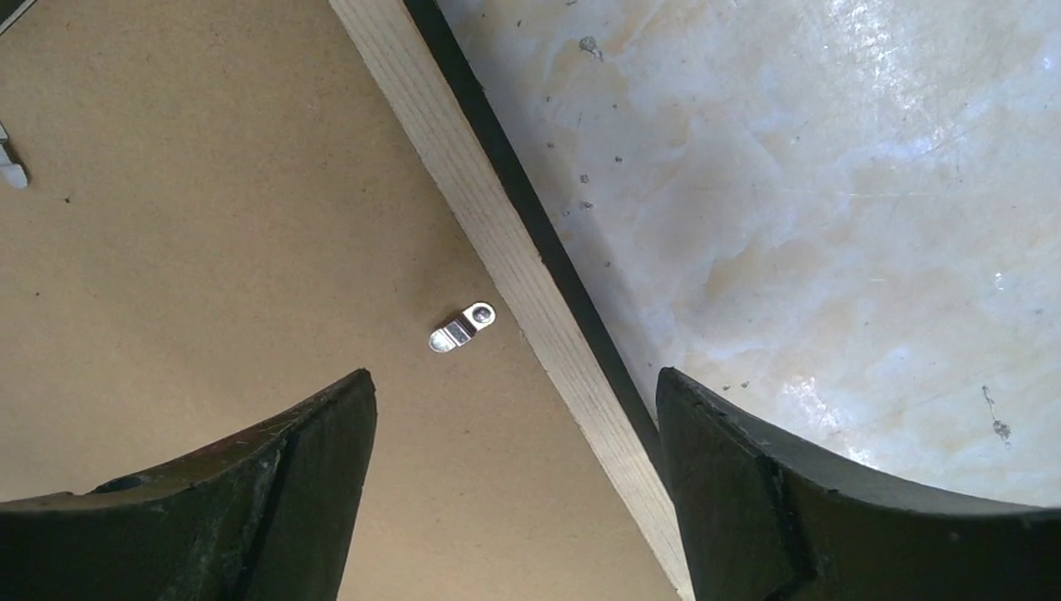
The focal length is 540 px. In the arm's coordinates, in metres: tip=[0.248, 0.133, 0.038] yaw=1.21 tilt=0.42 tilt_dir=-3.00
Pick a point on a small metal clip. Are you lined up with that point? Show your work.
Small metal clip: pixel (451, 337)
Spot straight below the gripper: (531, 341)
Gap right in the picture ~ -0.024 m
Gap up in the picture ~ 0.001 m
Picture right, in the arm's axes = (cos(yaw), sin(yaw)) = (cos(1.21), sin(1.21)) = (0.353, 0.936)
Picture up, in the arm's axes = (-sin(yaw), cos(yaw)) = (-0.936, 0.353)
Move = gap right * picture right + gap up * picture up = -0.024 * (0.353, 0.936) + 0.001 * (-0.936, 0.353) = (-0.009, -0.022) m
Goal = tip + move = (0.248, 0.133) + (-0.009, -0.022) = (0.239, 0.111) m
Length of the move = sqrt((-0.009)**2 + (-0.022)**2) = 0.024 m
Lined up (within 0.02 m)? 0.024 >= 0.02, so no
